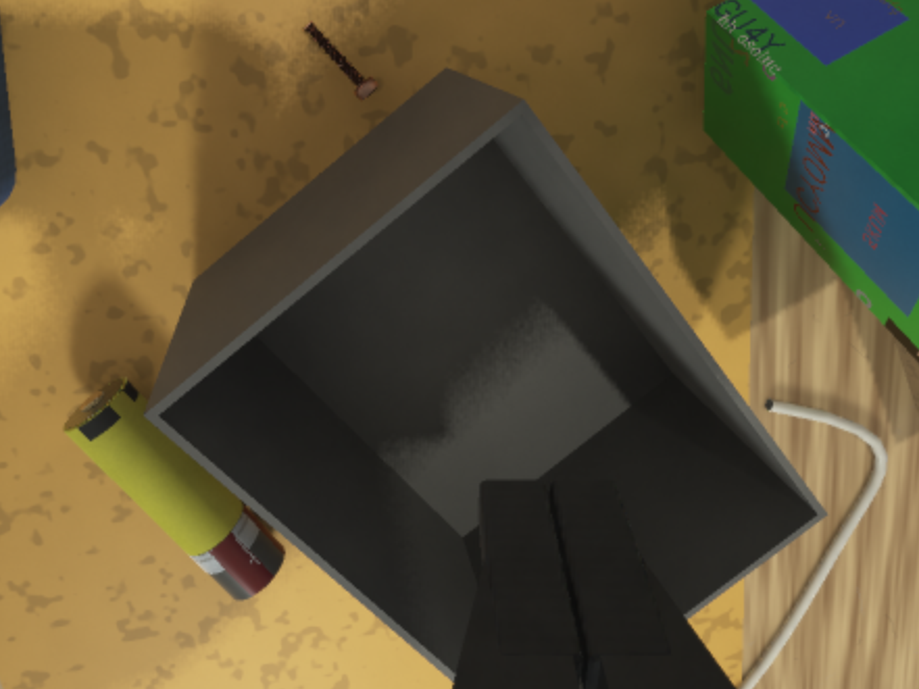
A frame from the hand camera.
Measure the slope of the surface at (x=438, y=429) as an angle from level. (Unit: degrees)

0

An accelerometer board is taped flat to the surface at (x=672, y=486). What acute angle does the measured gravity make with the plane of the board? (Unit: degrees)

0

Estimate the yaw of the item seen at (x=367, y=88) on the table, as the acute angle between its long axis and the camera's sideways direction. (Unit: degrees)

49

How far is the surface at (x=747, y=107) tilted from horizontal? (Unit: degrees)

90

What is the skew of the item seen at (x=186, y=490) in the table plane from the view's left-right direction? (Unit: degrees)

58

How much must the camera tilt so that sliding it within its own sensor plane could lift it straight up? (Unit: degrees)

64

